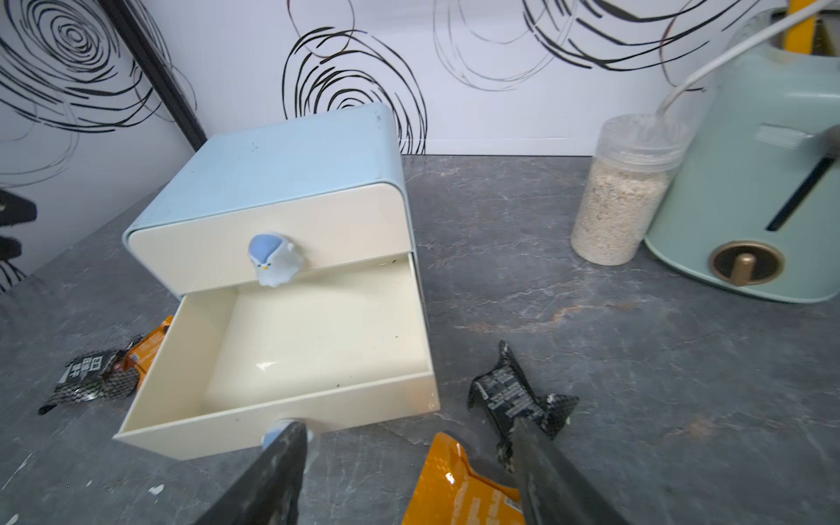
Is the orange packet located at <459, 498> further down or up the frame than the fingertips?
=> Down
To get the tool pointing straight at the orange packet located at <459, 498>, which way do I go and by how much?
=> 3.0 centimeters to the right; 12.1 centimeters down
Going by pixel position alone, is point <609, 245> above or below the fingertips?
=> Above
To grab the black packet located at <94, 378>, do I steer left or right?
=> Left
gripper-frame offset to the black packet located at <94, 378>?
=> 31.3 centimeters to the left; 13.7 centimeters down; 14.5 centimeters forward
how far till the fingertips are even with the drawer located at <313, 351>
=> 10.8 centimeters
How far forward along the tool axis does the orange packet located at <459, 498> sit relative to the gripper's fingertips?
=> 4.2 centimeters
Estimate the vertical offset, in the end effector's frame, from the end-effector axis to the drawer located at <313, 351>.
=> 6.9 centimeters down
